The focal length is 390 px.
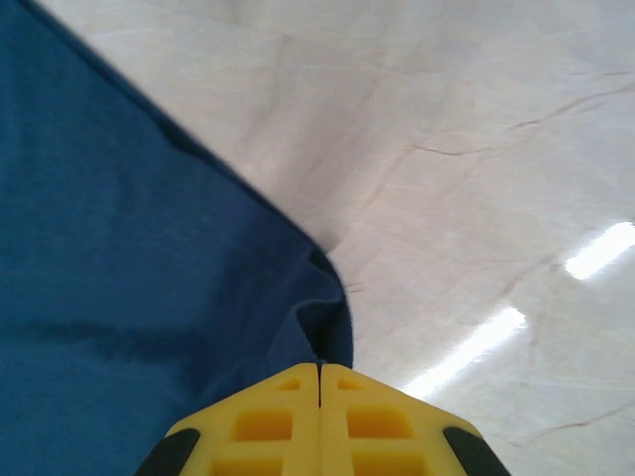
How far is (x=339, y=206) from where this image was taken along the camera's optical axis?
0.163 metres

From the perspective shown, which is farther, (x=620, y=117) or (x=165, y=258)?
(x=165, y=258)

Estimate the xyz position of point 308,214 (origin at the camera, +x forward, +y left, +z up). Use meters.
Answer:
(0.167, 0.002, 0.011)

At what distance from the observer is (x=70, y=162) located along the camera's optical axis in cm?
19.1

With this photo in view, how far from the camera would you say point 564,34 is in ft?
0.421

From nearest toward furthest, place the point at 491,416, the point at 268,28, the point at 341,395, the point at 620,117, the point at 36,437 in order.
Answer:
the point at 341,395
the point at 620,117
the point at 268,28
the point at 491,416
the point at 36,437

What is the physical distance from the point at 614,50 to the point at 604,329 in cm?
10.1

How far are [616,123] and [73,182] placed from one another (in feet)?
0.761

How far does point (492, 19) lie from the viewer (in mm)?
132

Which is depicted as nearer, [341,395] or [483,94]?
[341,395]

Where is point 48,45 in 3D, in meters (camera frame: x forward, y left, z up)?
(0.176, 0.120, 0.088)

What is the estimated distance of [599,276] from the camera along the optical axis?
14.5cm

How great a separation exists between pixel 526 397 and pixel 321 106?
0.489ft

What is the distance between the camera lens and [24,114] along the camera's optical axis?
0.614ft

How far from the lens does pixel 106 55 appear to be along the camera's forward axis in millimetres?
170

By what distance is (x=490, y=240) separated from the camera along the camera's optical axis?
0.152 metres

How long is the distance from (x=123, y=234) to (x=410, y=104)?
0.490 ft
